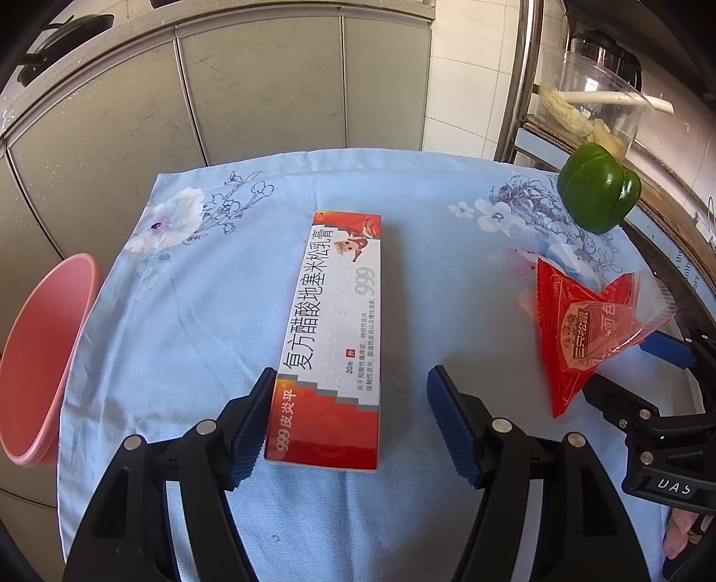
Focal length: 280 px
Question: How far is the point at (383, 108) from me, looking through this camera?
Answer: About 69.3 centimetres

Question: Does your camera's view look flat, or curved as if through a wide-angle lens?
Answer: Curved, like a wide-angle lens

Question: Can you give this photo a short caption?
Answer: Gripper reaching for a medicine box

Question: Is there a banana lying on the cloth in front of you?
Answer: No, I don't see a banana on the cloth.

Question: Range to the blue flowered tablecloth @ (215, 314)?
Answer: About 14.3 centimetres

